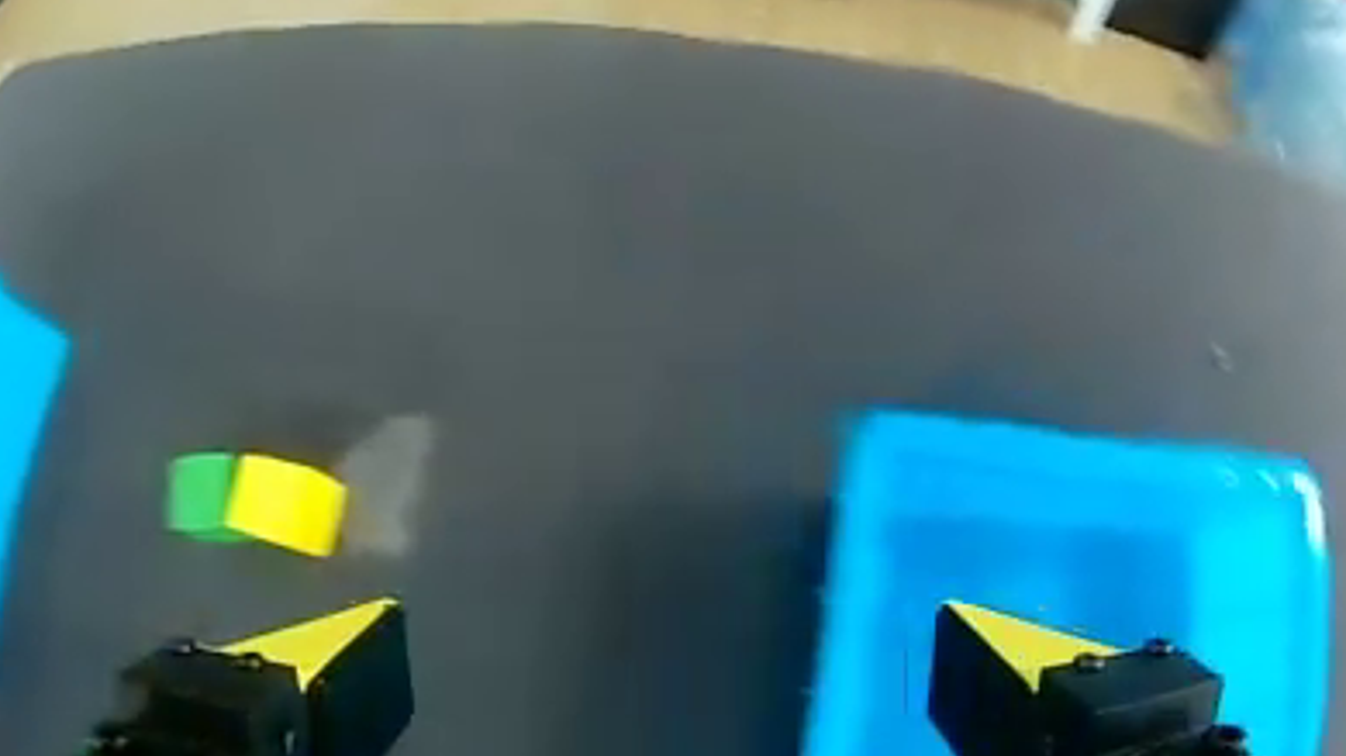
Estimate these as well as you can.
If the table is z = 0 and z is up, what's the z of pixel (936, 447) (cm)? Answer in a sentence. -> Relative to the table, the height of pixel (936, 447) is 7.2 centimetres.
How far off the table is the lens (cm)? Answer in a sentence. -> The lens's height over the table is 25.5 centimetres.
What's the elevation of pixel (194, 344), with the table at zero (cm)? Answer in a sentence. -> Measured up from the table, pixel (194, 344) is at 0.0 centimetres.
